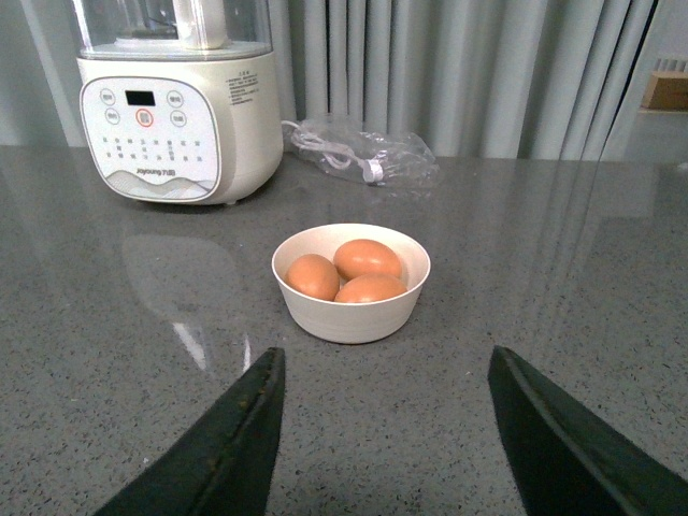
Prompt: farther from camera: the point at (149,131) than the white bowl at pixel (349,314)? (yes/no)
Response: Yes

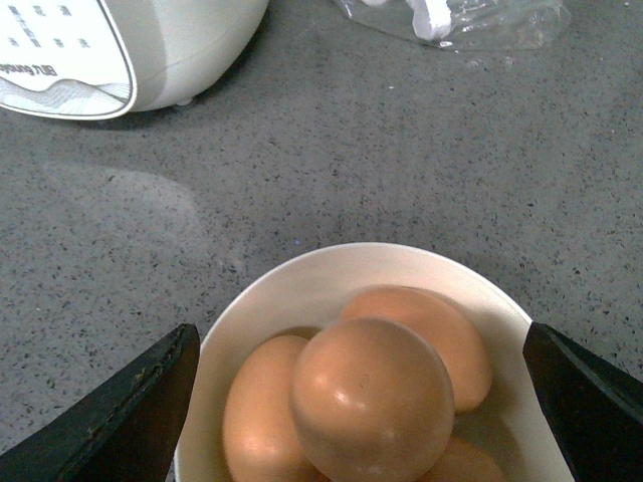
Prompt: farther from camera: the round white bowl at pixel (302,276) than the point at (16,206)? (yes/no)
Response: No

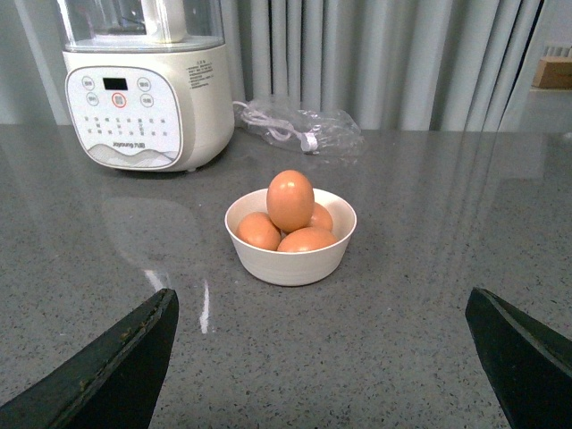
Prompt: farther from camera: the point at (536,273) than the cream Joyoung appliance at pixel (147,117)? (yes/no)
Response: No

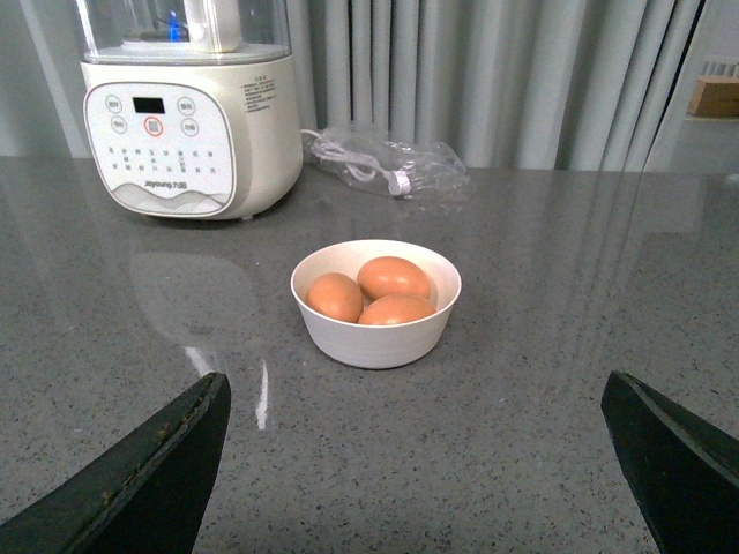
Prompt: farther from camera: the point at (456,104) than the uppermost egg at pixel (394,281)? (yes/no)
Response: Yes

